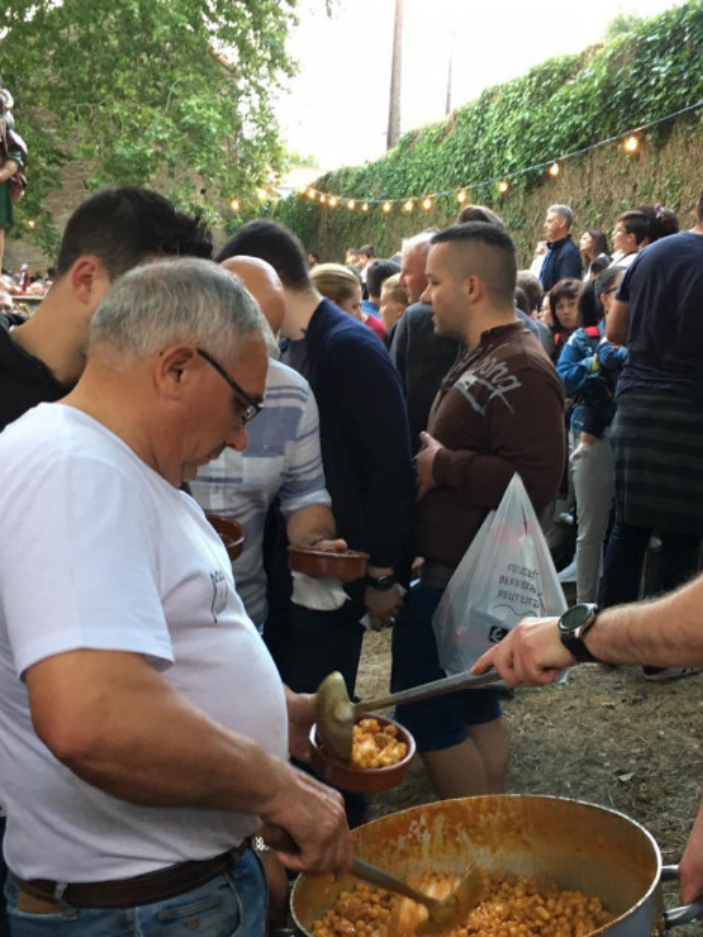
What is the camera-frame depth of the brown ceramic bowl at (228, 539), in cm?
267.6
